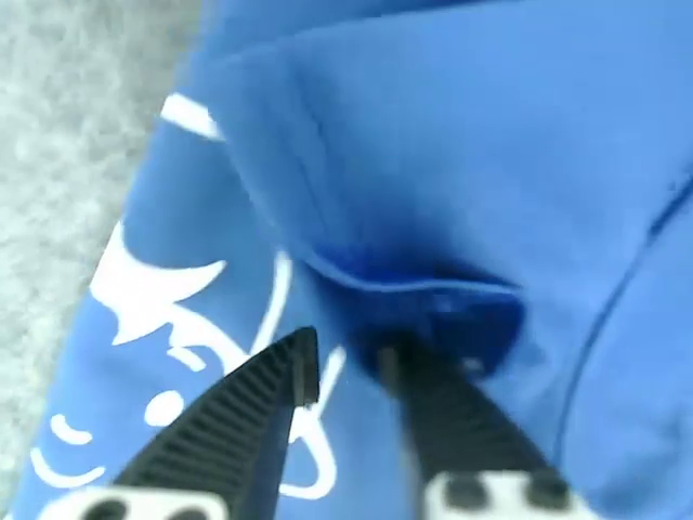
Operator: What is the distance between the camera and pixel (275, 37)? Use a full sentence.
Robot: The camera sees pixel (275, 37) at a depth of 10.9 cm.
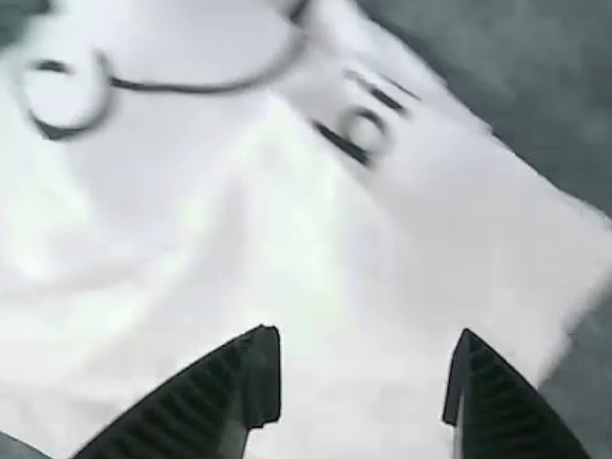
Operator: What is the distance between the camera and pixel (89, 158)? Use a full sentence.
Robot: The camera sees pixel (89, 158) at a depth of 18.1 cm.
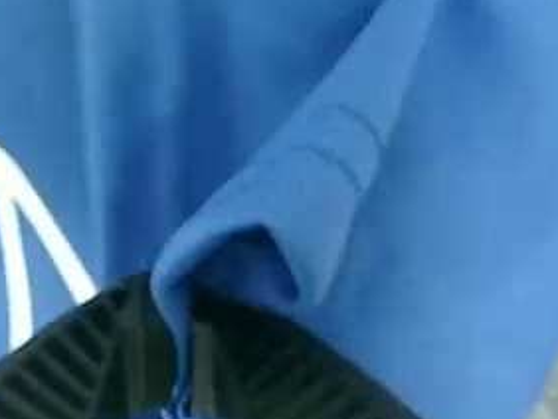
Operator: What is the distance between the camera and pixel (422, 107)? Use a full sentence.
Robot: The camera sees pixel (422, 107) at a depth of 12.5 cm.
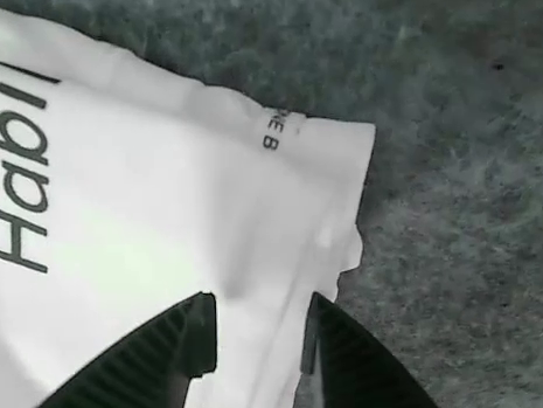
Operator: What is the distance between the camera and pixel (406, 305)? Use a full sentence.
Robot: The camera sees pixel (406, 305) at a depth of 17.6 cm.
